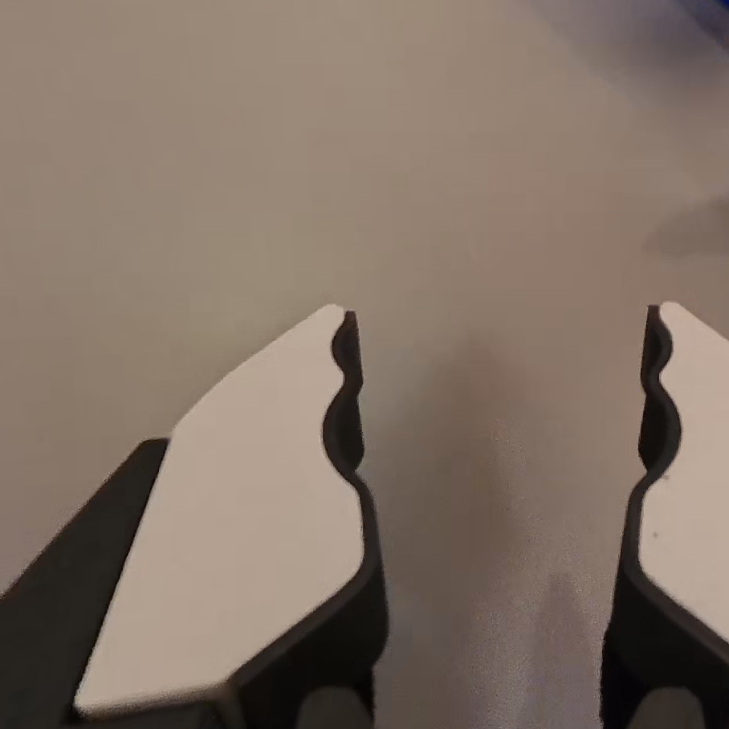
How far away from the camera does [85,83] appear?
0.251 metres

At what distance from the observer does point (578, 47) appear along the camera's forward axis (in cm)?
29.5

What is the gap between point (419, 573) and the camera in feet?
0.641

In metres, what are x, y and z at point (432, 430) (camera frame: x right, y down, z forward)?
(0.024, 0.022, 0.213)

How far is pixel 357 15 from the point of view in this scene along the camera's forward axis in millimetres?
282

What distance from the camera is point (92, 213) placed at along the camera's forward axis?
23.1 cm

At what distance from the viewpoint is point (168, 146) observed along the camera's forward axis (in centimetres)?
24.5

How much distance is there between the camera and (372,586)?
2.92 inches

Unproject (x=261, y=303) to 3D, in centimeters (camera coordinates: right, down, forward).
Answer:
(-3.1, -2.1, 22.5)

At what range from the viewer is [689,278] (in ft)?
0.817

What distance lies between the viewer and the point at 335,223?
24.0cm
